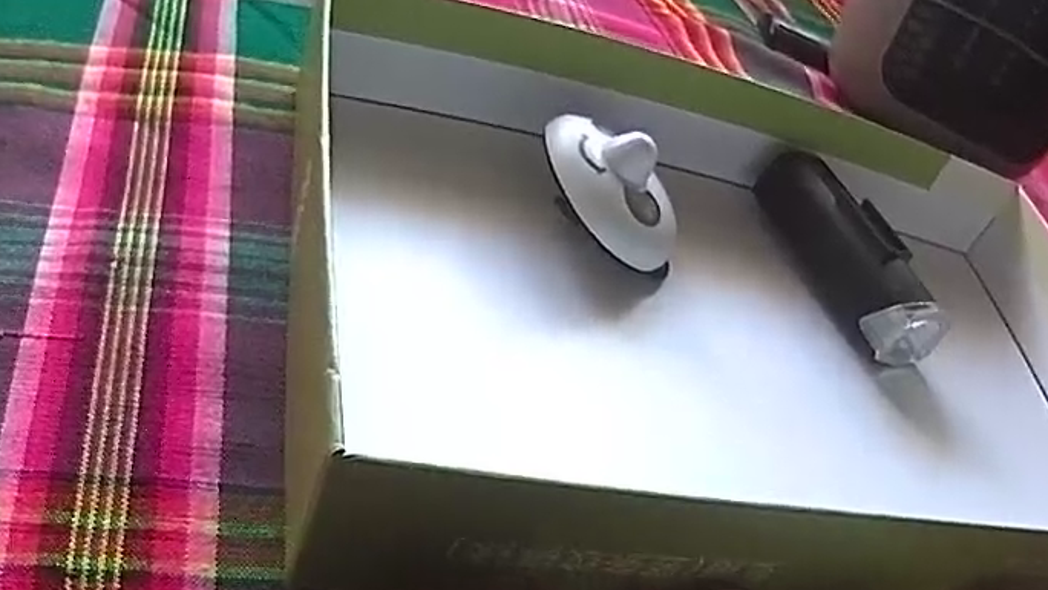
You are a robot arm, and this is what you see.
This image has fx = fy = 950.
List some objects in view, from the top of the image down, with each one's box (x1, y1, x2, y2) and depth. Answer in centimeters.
1. white suction cup hook: [544, 113, 676, 276]; 21.0 cm
2. black flashlight: [754, 150, 948, 368]; 22.7 cm

